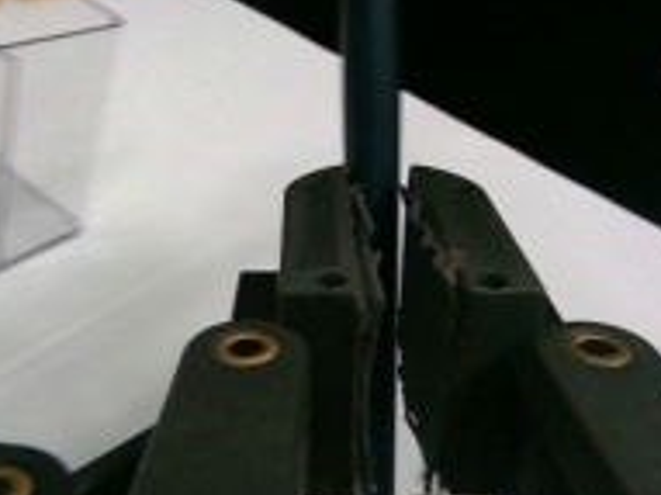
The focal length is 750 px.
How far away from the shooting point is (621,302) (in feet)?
1.203

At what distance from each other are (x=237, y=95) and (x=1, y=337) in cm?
21.6

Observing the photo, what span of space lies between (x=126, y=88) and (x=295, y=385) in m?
0.346

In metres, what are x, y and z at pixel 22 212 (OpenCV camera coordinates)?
(-0.104, -0.012, 0.249)

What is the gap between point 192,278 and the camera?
0.283 m

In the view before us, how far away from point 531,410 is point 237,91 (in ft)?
1.195

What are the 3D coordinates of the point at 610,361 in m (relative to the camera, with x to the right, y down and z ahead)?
(0.025, 0.010, 0.068)

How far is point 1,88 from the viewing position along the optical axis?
0.210 meters

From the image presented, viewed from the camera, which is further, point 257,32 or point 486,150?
point 257,32

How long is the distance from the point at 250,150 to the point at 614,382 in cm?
31.6

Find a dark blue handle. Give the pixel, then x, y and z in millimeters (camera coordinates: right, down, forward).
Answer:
[372, 53], at (5, -25, 95)

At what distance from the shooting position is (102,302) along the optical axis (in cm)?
25.9

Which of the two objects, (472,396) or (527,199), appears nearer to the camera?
(472,396)

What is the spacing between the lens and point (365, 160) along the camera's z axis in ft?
0.309

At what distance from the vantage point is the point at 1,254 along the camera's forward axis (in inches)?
9.92

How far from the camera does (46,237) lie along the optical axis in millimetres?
268

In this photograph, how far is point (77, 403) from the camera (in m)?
0.224

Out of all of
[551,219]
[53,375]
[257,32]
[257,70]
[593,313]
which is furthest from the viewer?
[257,32]
